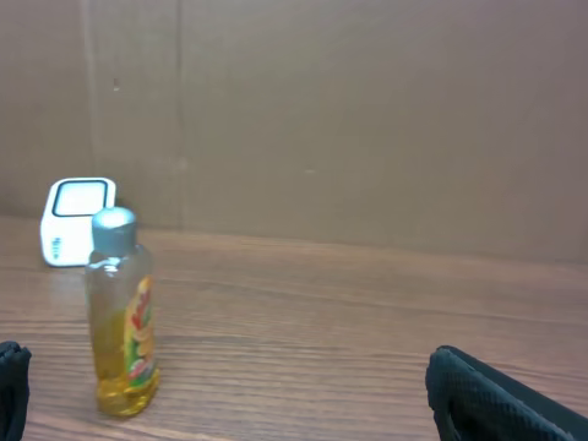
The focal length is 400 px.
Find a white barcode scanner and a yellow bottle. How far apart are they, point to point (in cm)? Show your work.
White barcode scanner: pixel (79, 195), depth ~ 56.3 cm
Yellow bottle: pixel (120, 265), depth ~ 28.0 cm
Difference in the image plane ~ 15.7 cm
Depth difference = 56.3 - 28.0 = 28.3 cm
Distance = sqrt(difference in the image plane**2 + depth difference**2) = sqrt(15.7**2 + 28.3**2) = 32.4 cm
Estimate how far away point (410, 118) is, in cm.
54.8
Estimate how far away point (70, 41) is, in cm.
57.6
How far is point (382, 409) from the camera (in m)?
0.33
